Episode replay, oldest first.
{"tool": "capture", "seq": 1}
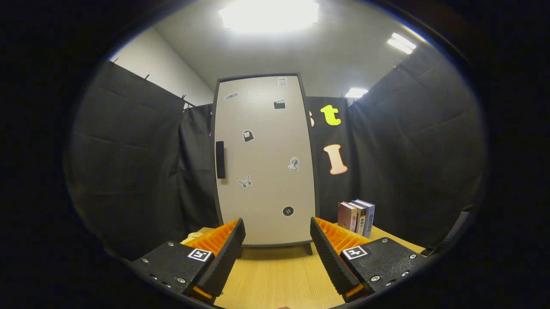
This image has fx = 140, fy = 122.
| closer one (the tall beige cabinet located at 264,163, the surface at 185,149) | The tall beige cabinet located at 264,163 |
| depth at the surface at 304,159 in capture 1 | 45.6cm |
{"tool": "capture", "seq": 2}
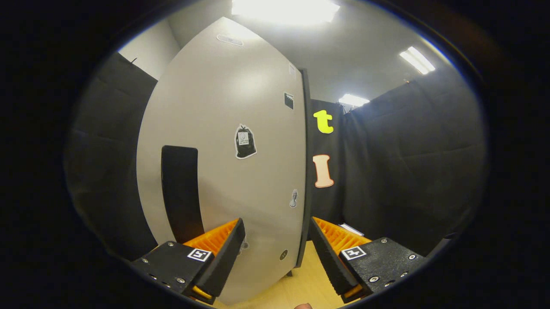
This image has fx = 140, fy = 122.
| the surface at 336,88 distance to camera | 216.0cm |
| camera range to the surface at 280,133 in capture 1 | 47.2cm |
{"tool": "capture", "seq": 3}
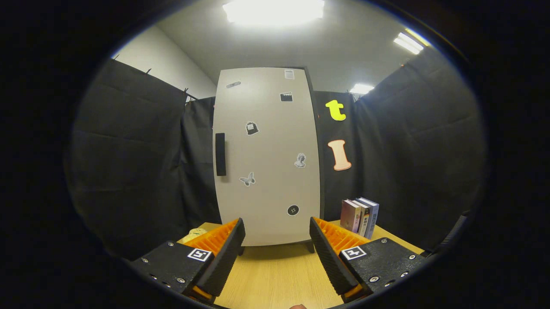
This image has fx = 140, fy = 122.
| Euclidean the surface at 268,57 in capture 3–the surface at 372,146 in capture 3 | 205.3cm |
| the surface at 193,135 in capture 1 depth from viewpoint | 126.1cm |
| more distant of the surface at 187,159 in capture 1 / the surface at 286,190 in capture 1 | The surface at 187,159 in capture 1 |
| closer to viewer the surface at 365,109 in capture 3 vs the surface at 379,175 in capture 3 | The surface at 379,175 in capture 3 |
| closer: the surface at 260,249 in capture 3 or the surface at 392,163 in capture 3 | The surface at 260,249 in capture 3 |
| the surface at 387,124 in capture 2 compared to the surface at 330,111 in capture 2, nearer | The surface at 387,124 in capture 2 |
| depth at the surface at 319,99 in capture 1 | 135.5cm |
